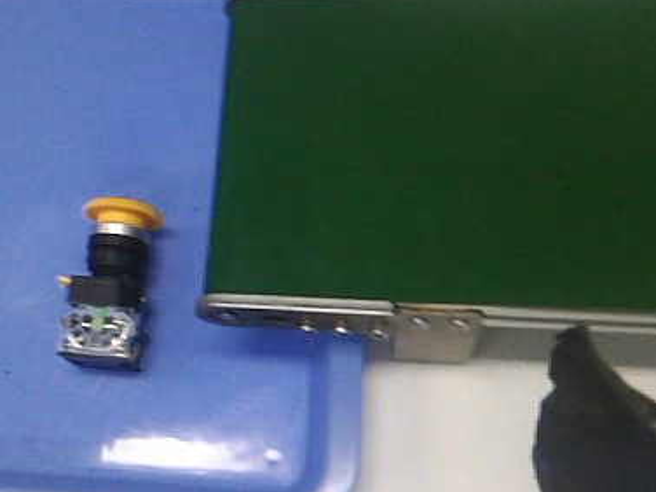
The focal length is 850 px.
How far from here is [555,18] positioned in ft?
1.26

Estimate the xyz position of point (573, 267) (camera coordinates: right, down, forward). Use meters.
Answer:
(0.093, 0.008, 0.339)

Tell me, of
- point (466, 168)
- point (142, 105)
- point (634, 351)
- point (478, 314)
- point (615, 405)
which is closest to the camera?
point (615, 405)

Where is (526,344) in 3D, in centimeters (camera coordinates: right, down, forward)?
(8.8, 4.4, 39.4)

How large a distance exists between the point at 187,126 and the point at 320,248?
5.51 inches

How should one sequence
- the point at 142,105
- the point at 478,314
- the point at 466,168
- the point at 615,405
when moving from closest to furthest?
1. the point at 615,405
2. the point at 478,314
3. the point at 466,168
4. the point at 142,105

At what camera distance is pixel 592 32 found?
1.249 ft

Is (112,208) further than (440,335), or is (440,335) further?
(112,208)

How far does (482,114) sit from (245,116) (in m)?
0.10

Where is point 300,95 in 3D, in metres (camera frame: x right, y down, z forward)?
(-0.012, -0.067, 0.377)

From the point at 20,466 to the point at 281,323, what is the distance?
0.14 metres

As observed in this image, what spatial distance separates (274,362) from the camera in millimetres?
397

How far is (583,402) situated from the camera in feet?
0.34

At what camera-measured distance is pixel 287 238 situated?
13.78 inches

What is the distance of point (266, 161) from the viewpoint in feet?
1.20

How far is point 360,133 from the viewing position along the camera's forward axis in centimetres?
36.8

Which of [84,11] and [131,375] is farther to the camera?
[84,11]

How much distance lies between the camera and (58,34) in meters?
0.48

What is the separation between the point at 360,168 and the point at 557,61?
0.10m

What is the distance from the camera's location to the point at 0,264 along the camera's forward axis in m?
0.42

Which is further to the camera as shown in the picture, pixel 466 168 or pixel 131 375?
pixel 131 375

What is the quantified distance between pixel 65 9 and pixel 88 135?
0.284 feet

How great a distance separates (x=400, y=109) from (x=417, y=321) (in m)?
0.09
